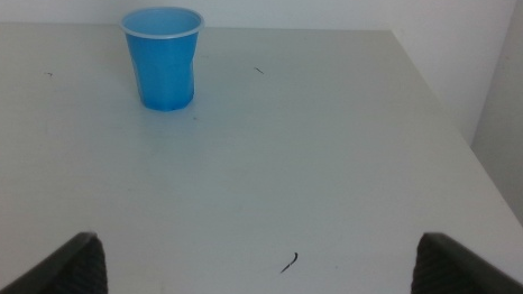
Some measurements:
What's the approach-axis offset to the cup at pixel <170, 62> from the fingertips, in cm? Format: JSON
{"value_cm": 31.8}

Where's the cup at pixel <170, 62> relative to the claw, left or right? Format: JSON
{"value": "left"}

